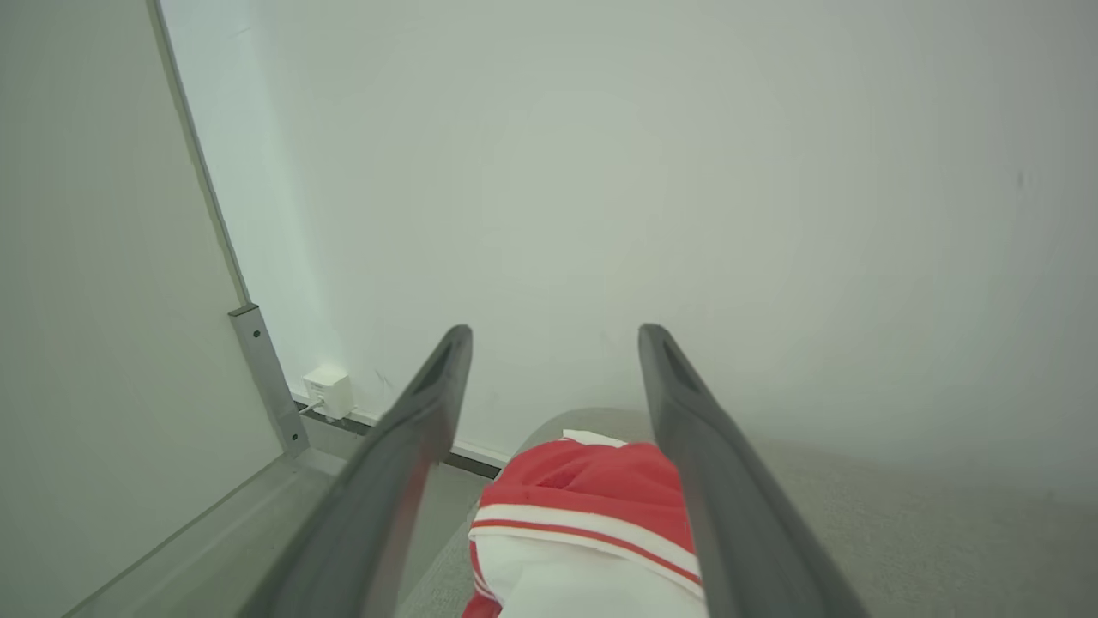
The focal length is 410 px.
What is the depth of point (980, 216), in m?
0.374
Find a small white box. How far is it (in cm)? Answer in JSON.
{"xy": [326, 380], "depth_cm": 85.0}
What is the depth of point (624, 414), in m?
0.485
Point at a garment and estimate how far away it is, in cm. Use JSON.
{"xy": [581, 546], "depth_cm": 20.7}
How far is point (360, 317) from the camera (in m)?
0.770
